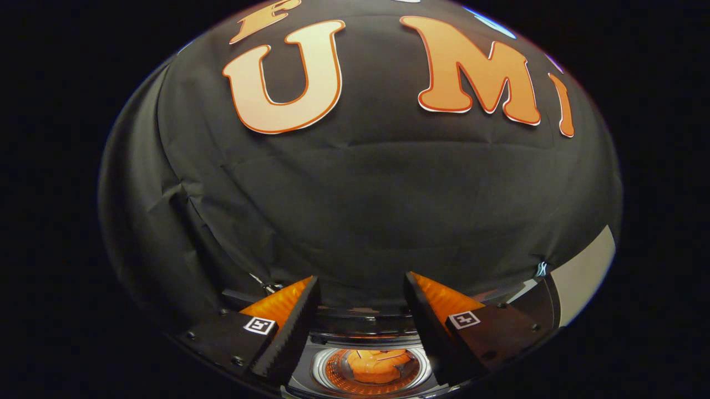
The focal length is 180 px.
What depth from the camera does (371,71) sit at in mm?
251

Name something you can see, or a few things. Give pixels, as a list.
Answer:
- pale panel (585, 271)

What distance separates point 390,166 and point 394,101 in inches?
6.49

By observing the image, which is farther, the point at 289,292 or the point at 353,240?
the point at 353,240

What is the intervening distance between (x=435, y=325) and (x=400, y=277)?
681 mm

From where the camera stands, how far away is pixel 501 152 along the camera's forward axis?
31.4 cm

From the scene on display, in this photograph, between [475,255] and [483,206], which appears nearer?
[483,206]

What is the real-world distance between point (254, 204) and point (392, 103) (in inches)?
20.67

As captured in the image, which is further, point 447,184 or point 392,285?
point 392,285

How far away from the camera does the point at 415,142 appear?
0.34 metres

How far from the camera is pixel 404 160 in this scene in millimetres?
372

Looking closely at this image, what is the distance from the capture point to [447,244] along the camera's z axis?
0.53m

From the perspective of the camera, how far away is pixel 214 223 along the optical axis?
451mm

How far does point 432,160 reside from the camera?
1.188 feet

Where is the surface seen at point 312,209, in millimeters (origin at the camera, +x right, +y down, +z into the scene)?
(-134, 25, 493)

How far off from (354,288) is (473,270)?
0.58 m

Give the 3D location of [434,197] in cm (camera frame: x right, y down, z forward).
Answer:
(18.5, -1.5, 42.0)

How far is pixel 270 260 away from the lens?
65.4cm
